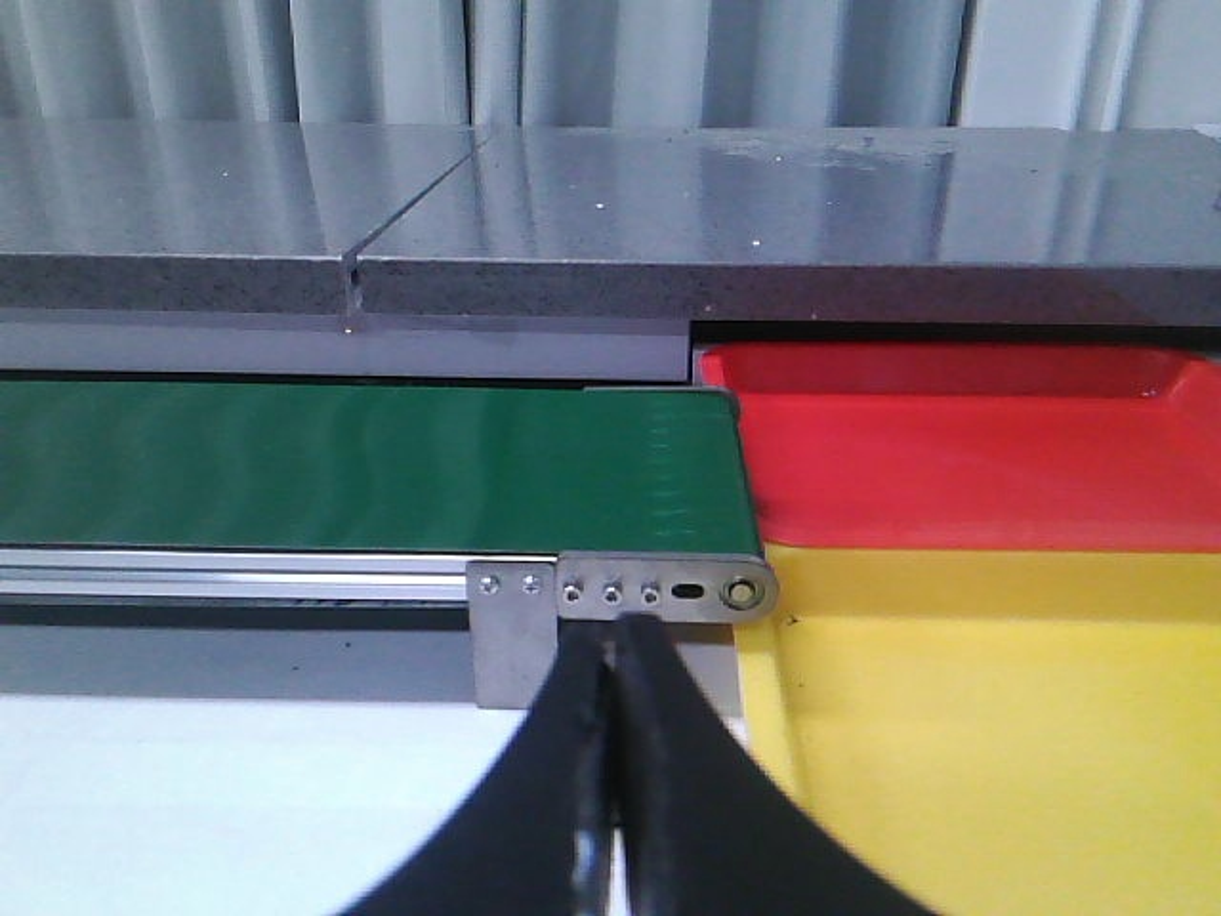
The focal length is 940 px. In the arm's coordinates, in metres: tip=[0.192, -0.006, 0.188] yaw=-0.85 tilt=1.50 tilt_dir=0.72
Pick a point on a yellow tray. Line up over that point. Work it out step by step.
Yellow tray: pixel (993, 726)
Where the gripper would land: below the picture
Offset right in the picture ≈ 0.133 m
Offset up in the picture ≈ 0.186 m
Picture right, in the arm's axes = (cos(yaw), sin(yaw)) = (cos(-0.85), sin(-0.85)) = (0.660, -0.751)
Picture up, in the arm's axes = (-sin(yaw), cos(yaw)) = (0.751, 0.660)
Move = offset right × picture right + offset up × picture up = 0.133 × (0.660, -0.751) + 0.186 × (0.751, 0.660) = (0.227, 0.023) m
Goal = tip + move = (0.192, -0.006) + (0.227, 0.023) = (0.419, 0.017) m
Length of the move = √(0.227² + 0.023²) = 0.228 m
Lined up to begin with (within 0.02 m)? 0.228 ≥ 0.02, so no
